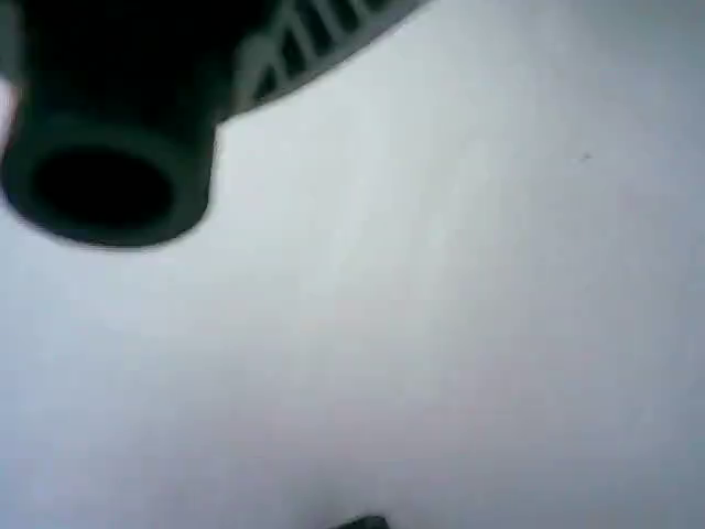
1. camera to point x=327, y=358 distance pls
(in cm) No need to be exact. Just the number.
21
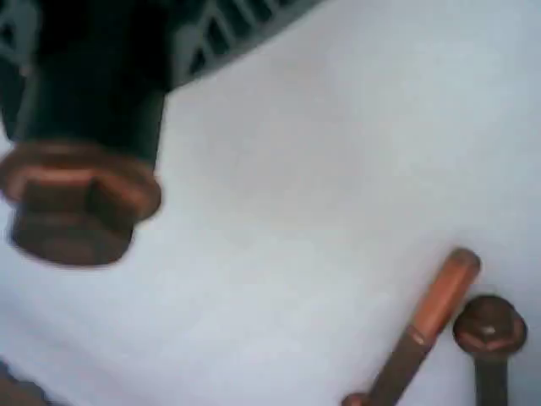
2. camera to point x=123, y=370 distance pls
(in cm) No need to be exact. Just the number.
18
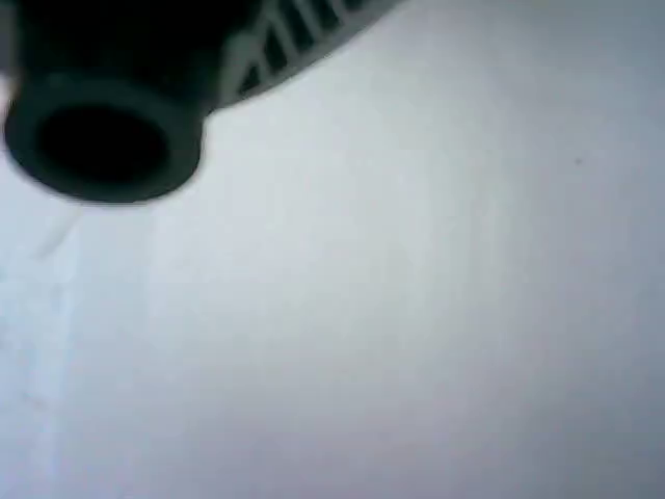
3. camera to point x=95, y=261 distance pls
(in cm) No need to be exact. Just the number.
22
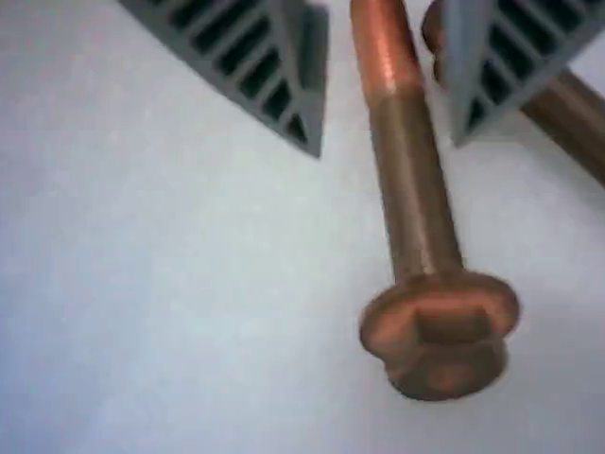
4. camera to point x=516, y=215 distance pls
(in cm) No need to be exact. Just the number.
18
